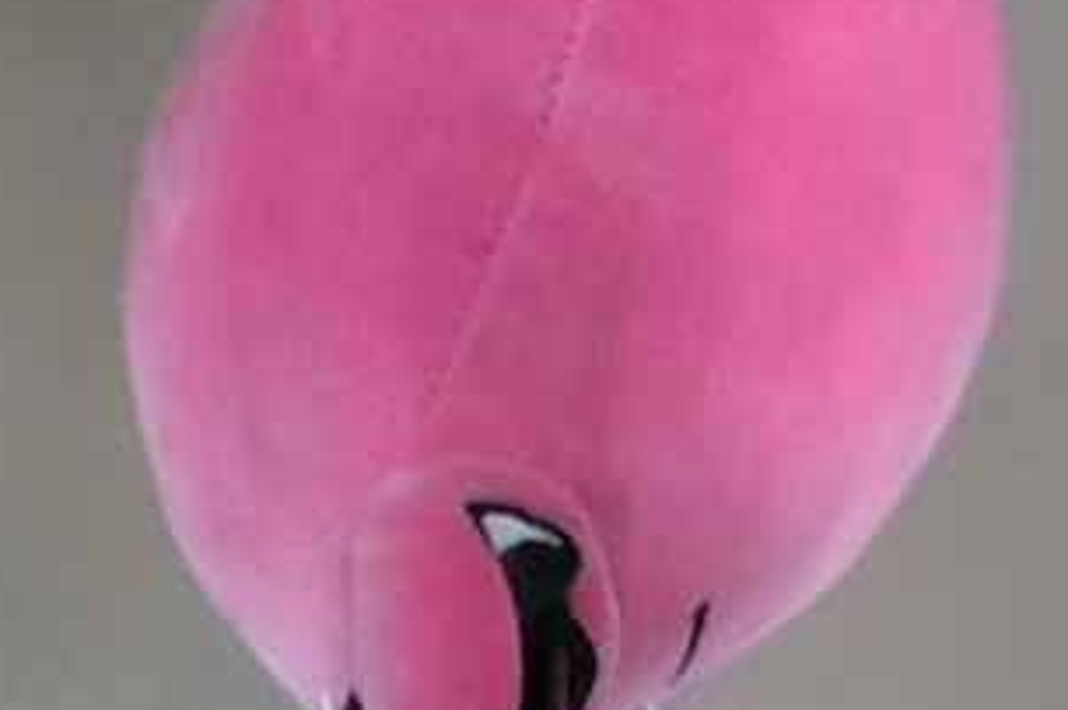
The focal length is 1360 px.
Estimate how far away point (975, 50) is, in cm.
20.5
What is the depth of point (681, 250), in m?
0.17
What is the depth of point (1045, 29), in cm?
47.6
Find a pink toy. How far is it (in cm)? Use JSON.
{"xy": [572, 211], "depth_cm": 16.5}
